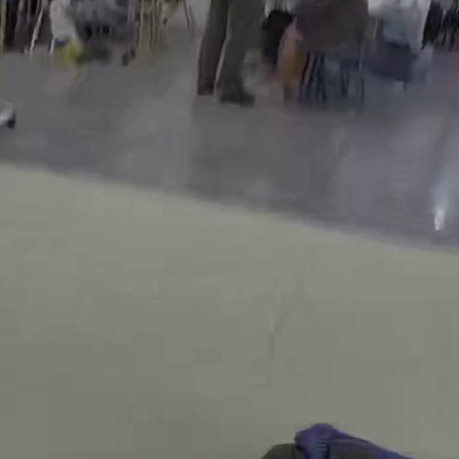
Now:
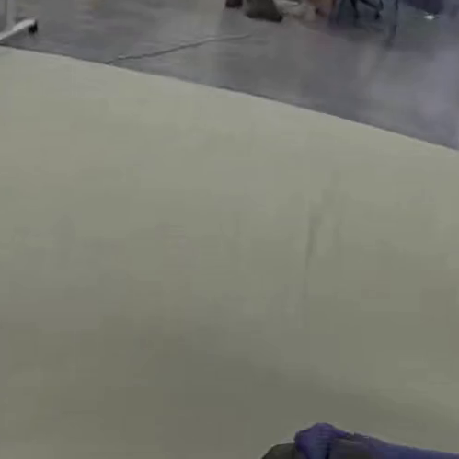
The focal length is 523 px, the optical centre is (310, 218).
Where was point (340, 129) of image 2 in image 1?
[304, 231]
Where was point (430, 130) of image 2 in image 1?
[402, 206]
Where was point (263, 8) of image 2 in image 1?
[234, 92]
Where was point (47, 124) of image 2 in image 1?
[28, 242]
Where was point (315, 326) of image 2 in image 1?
[281, 432]
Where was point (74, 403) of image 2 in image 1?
out of view
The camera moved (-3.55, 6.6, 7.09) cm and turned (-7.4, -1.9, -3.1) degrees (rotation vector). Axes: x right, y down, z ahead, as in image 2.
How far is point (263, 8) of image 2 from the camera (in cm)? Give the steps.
In image 1: (234, 92)
Lens distortion: too large to triangulate
Estimated depth: about 355.2 cm
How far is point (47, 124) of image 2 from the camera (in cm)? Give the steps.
In image 1: (28, 242)
Lens distortion: too large to triangulate
Estimated depth: about 83.0 cm
